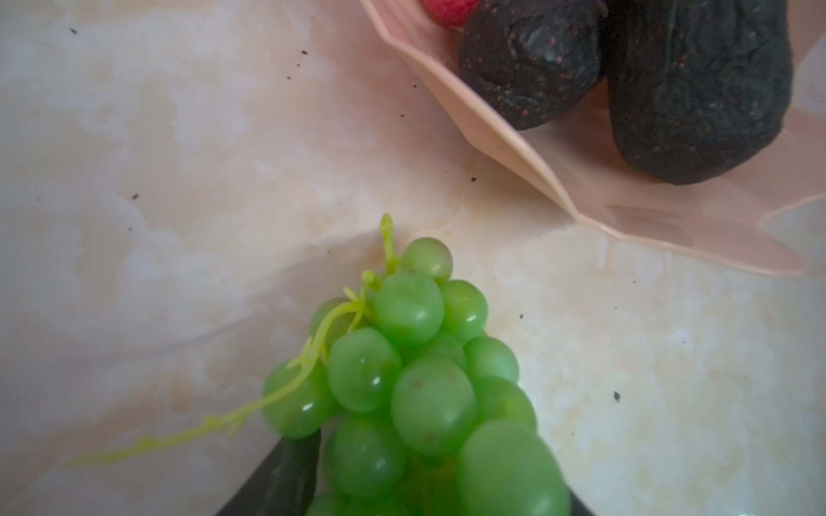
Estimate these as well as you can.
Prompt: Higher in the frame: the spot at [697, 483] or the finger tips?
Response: In the frame, the finger tips appear higher than the spot at [697, 483].

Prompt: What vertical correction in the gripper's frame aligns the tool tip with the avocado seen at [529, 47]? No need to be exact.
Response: Shift 4 in up.

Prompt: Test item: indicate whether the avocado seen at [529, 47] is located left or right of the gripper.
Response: That's right.

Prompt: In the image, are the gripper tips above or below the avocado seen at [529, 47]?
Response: In the image, the gripper tips are below the avocado seen at [529, 47].

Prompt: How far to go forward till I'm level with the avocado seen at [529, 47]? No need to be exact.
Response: About 2 in.

